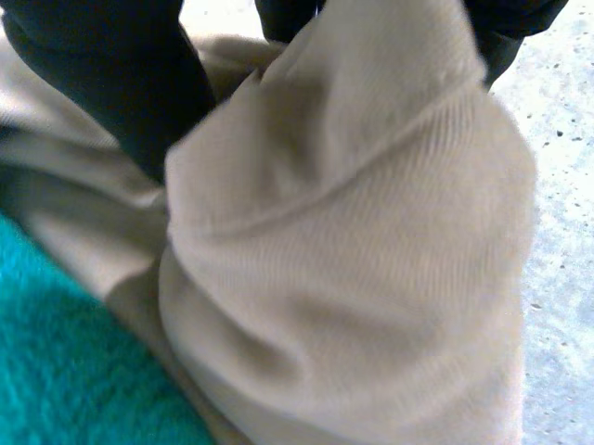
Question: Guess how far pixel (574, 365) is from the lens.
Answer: 413 millimetres

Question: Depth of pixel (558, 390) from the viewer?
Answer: 412 millimetres

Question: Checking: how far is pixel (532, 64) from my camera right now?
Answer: 476 millimetres

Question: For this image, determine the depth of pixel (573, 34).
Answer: 472 millimetres

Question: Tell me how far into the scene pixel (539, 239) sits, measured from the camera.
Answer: 441 millimetres

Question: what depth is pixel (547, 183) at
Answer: 450 millimetres

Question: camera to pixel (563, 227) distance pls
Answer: 438 millimetres

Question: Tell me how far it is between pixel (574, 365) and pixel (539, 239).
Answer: 147 millimetres

